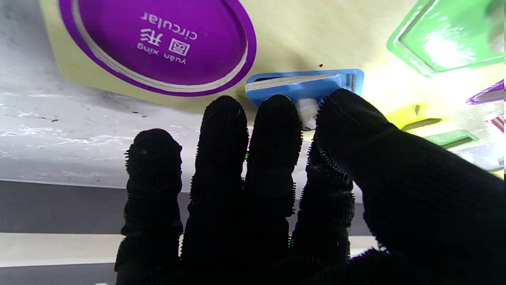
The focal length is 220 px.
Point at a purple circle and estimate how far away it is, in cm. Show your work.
Pixel: (178, 40)
Opposite edges: (80, 48), (255, 48)
Apparent span = 255 − 80 = 175 px
Actual span ≈ 5.0 cm
Distance = focal length × actual span ÷ apparent span = 220 × 5.0 ÷ 175 = 6.3 cm
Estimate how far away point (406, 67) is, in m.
0.071
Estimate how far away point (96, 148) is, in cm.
15.8
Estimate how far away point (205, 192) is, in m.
0.089
